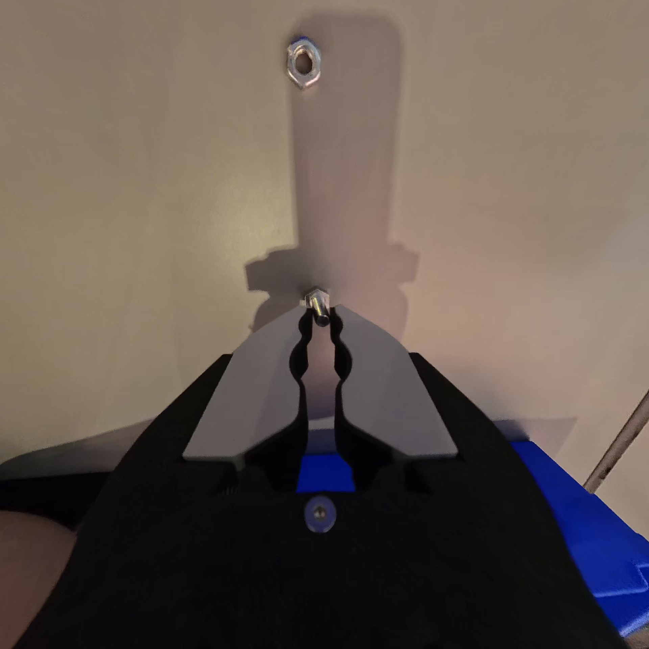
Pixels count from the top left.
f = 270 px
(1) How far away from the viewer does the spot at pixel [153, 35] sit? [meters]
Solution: about 0.104 metres
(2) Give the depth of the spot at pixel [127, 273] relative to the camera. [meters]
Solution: about 0.144 metres
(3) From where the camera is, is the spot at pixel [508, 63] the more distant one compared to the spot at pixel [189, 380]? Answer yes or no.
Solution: no
